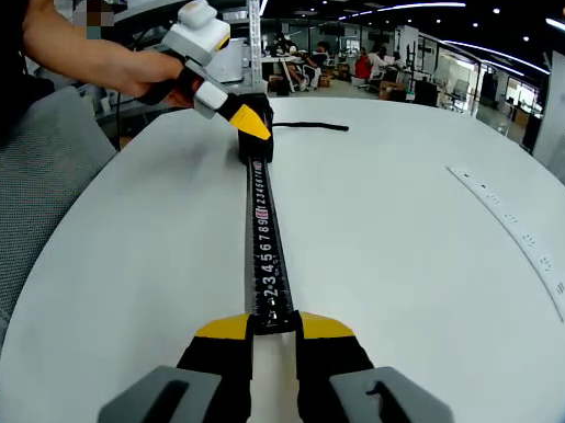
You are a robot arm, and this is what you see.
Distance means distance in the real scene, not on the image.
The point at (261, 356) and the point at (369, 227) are 14 cm apart.
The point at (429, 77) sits 393 cm from the camera.
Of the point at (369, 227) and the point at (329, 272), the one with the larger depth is the point at (369, 227).
